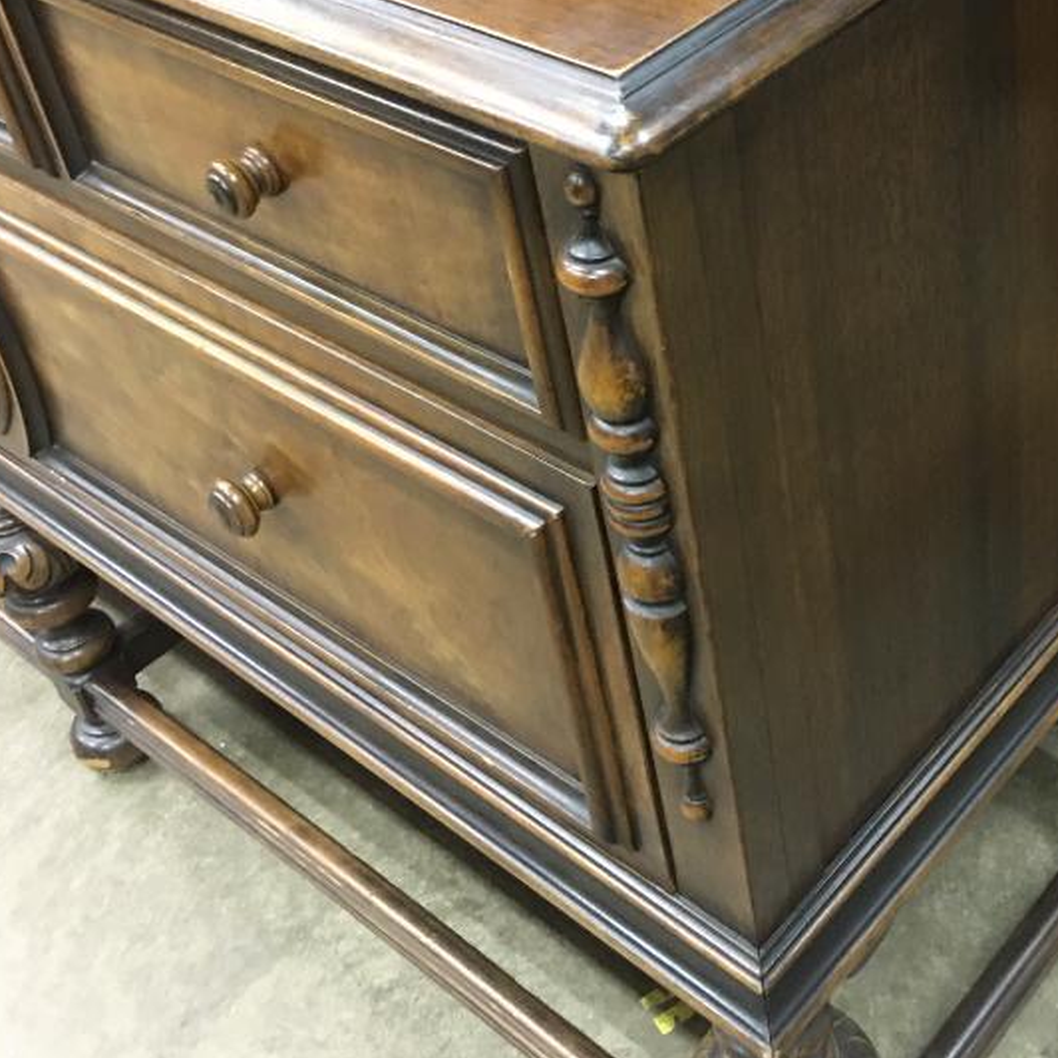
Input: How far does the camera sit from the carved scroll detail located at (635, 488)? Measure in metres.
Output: 1.425 m.
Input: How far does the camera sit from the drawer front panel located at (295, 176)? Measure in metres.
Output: 1.523 m.
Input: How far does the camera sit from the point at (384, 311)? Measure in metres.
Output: 1.532 m.
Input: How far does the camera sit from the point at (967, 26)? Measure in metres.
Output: 1.474 m.
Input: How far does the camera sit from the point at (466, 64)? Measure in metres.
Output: 1.329 m.
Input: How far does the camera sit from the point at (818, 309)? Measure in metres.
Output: 1.467 m.
